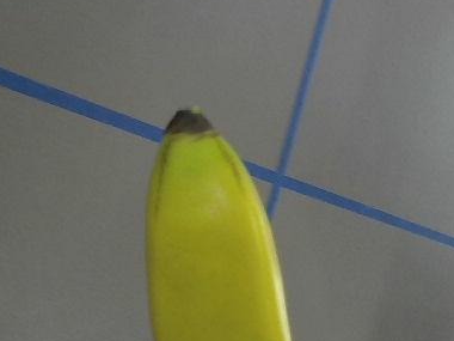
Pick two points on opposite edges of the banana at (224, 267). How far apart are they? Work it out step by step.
Physical span ≈ 3.5 cm
Edges: (147, 275), (278, 262)
Span in the image = sqrt((278 - 147)^2 + (275 - 262)^2) = 132 px
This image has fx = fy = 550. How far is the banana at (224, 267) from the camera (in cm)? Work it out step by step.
Distance = focal length * physical span / span in the image = 550 * 3.5 / 132 = 14.6 cm
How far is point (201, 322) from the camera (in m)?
0.136
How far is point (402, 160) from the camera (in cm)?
51.5
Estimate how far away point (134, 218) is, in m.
0.369
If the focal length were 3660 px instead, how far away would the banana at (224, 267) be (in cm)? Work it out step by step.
Distance = focal length * physical span / span in the image = 3660 * 3.5 / 132 = 97.0 cm
